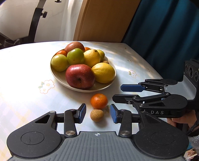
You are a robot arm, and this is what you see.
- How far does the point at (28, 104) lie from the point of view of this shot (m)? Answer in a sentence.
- Looking through the camera, the point at (28, 104) is about 0.160m away.
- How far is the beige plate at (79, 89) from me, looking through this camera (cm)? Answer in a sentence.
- From the viewpoint of this photo, the beige plate at (79, 89) is 19.7cm away.
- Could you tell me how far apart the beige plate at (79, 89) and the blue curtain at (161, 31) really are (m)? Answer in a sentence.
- The beige plate at (79, 89) and the blue curtain at (161, 31) are 0.576m apart.
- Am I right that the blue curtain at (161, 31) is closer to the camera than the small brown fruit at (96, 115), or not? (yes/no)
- no
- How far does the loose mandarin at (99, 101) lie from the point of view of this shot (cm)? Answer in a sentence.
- In this image, the depth of the loose mandarin at (99, 101) is roughly 19.1cm.
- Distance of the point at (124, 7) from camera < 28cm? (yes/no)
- no
